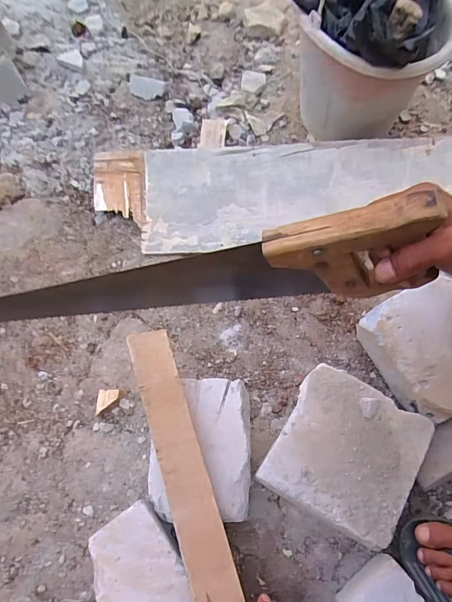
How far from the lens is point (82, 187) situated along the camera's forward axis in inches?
33.78

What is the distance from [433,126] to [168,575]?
963mm

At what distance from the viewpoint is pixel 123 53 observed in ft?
3.461

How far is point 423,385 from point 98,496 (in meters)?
0.510

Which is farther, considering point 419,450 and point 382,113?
point 382,113

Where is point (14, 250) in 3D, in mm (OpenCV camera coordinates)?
(-375, -73, 779)

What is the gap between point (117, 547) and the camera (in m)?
0.445

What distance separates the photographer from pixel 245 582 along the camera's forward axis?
47.6 centimetres

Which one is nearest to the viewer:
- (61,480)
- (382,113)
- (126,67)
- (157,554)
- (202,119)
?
(157,554)

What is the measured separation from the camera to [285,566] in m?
0.481

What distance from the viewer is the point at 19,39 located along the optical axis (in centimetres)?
111.9

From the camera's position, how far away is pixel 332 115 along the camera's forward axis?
73.8cm

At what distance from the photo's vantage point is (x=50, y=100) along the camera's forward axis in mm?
993

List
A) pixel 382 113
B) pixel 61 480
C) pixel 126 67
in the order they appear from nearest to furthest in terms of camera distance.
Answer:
pixel 61 480, pixel 382 113, pixel 126 67

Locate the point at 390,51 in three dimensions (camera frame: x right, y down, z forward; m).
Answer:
(0.243, -0.342, 0.605)

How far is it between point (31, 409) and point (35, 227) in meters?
0.345

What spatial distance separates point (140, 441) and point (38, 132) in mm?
696

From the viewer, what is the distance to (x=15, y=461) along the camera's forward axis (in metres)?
0.610

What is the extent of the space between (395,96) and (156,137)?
0.482m

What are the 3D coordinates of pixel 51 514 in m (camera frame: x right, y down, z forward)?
(-0.259, 0.330, 0.558)

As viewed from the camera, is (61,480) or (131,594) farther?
(61,480)

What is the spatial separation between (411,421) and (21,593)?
1.984 feet

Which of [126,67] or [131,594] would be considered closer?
[131,594]
